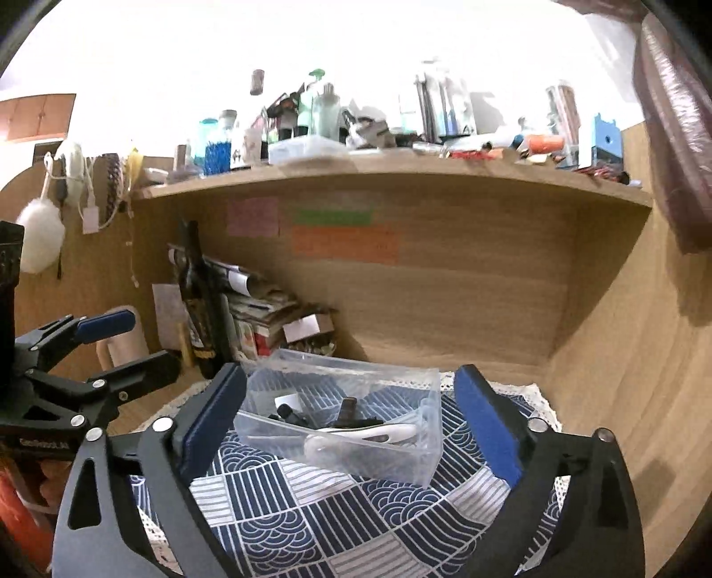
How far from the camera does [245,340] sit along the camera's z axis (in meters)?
0.49

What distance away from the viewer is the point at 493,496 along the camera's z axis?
22.0 cm

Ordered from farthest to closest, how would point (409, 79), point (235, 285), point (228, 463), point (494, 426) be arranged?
point (235, 285) → point (409, 79) → point (228, 463) → point (494, 426)

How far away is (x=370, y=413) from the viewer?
0.39 meters

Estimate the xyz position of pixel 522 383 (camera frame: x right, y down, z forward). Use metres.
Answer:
(0.334, 0.171, 0.434)

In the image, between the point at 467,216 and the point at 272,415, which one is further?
the point at 467,216

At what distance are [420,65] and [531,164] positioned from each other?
287 mm

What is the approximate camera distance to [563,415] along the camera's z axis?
0.958ft

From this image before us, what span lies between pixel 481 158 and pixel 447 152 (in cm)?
3.2

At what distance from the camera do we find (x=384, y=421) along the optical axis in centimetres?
36.9

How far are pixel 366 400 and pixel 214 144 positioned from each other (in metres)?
0.46

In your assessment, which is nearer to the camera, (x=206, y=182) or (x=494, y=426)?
(x=494, y=426)

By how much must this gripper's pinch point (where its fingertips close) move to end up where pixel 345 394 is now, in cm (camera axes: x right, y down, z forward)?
(-0.6, 12.8, 30.4)

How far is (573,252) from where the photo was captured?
34.4 cm

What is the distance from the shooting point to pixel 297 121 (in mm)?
386

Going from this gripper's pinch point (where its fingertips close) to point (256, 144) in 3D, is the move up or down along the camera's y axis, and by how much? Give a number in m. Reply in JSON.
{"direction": "up", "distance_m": 0.234}

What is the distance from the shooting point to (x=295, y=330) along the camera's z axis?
0.49 metres

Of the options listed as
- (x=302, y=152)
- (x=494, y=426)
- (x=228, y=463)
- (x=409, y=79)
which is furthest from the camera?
(x=409, y=79)

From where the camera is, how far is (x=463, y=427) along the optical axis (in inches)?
13.52

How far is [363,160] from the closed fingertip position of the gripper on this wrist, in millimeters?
189

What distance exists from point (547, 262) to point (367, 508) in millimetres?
445

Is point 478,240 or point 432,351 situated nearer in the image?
point 478,240

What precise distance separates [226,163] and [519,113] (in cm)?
48.2

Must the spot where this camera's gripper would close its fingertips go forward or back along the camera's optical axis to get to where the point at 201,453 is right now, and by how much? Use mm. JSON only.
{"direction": "back", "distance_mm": 64}

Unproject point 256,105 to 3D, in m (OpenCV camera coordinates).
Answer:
(-0.132, -0.269, 0.305)

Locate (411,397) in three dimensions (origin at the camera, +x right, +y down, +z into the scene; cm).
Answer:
(10.3, 16.8, 42.0)

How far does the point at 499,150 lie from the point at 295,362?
16.26 inches
